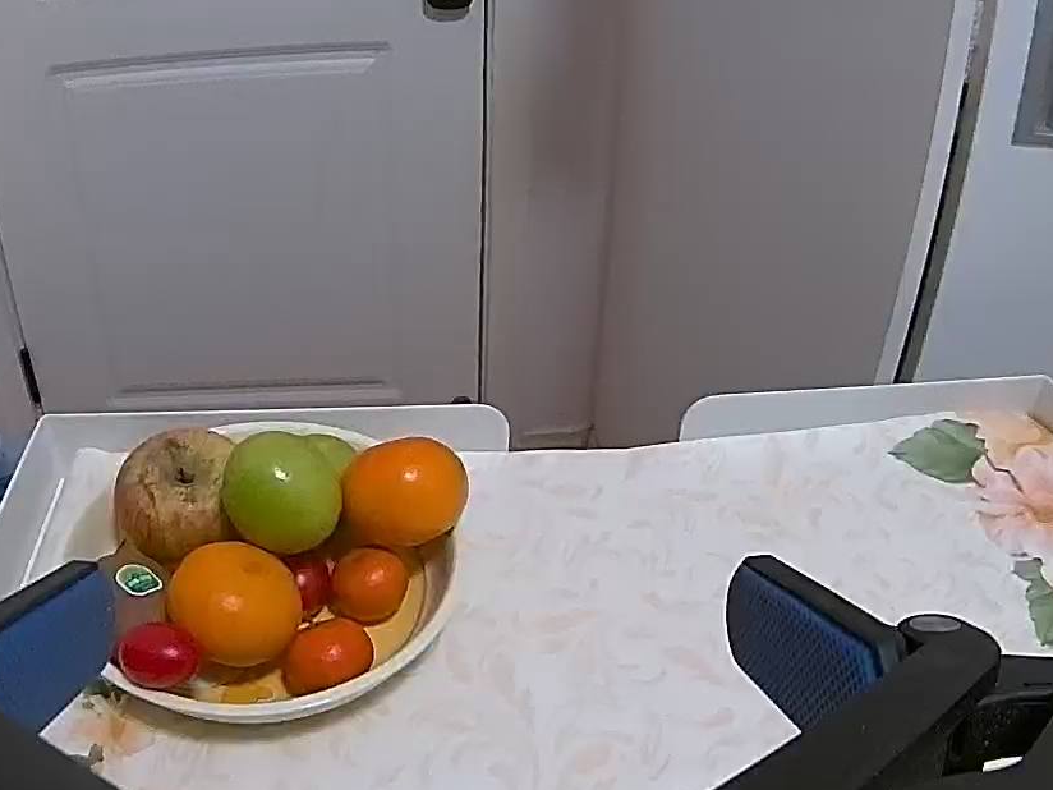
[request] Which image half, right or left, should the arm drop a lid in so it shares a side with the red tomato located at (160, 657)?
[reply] Left
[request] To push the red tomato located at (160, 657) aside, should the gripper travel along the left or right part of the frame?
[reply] Left
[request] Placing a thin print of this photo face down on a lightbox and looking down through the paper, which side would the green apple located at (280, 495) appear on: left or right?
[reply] Right
